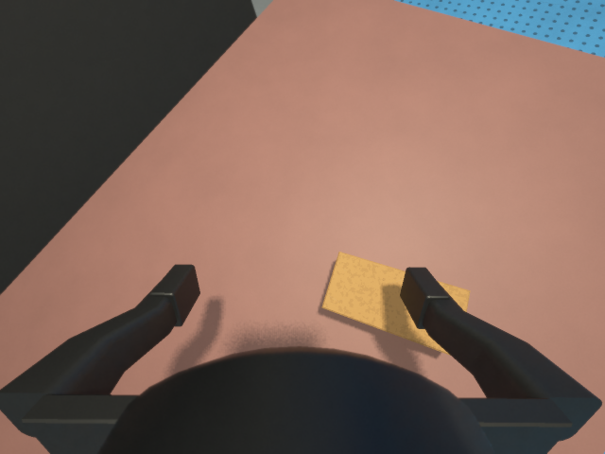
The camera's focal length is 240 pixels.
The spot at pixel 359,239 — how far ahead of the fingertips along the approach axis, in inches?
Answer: 2.4 in.
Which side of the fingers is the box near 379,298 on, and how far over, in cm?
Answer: 4.6 cm right.
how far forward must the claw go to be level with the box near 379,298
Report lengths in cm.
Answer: 1.5 cm.
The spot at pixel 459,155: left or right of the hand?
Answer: Right.
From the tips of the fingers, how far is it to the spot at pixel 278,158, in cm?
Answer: 12.7 cm.
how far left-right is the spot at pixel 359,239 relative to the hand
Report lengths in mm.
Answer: 43 mm right.
